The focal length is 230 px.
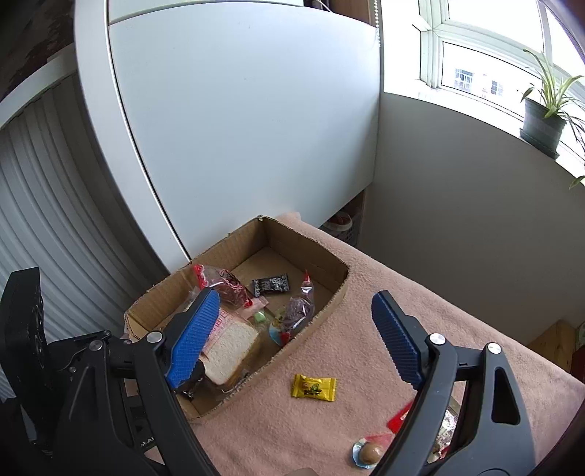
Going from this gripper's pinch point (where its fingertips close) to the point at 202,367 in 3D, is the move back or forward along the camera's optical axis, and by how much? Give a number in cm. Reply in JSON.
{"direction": "forward", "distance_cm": 6.0}

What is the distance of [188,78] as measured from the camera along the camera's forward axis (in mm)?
202

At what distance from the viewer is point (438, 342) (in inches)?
2.56

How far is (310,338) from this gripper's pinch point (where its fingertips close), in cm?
15.6

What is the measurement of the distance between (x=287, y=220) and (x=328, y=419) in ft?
1.11

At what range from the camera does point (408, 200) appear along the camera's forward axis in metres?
0.66

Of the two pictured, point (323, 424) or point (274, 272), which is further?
point (274, 272)

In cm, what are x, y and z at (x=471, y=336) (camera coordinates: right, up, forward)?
(24.3, -14.4, 21.0)

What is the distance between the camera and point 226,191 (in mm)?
329

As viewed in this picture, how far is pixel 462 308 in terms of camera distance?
0.66 metres

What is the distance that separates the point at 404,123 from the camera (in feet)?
1.75

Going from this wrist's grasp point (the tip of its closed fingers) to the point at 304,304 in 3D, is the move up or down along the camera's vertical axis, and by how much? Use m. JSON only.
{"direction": "down", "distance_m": 0.042}

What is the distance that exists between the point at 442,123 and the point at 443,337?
606mm

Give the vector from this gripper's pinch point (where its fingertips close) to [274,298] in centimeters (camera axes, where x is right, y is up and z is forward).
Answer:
(-2.7, -5.3, 16.4)

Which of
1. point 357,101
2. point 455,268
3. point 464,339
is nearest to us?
point 464,339

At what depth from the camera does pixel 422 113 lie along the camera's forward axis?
0.48 m

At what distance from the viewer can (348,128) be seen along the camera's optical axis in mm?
495

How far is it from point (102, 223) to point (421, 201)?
814 millimetres

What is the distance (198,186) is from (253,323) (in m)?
0.20

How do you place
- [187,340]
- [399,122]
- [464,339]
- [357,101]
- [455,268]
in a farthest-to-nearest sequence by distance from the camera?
[455,268] → [399,122] → [357,101] → [464,339] → [187,340]

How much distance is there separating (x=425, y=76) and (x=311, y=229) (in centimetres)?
116.2

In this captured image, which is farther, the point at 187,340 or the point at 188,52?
the point at 188,52

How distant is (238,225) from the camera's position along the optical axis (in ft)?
1.24

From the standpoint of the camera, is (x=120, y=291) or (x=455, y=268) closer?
(x=120, y=291)

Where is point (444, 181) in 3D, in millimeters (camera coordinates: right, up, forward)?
(433, 144, 534)

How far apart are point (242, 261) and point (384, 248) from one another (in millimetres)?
660

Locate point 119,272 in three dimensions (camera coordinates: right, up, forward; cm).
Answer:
(-35.3, -8.2, 34.9)
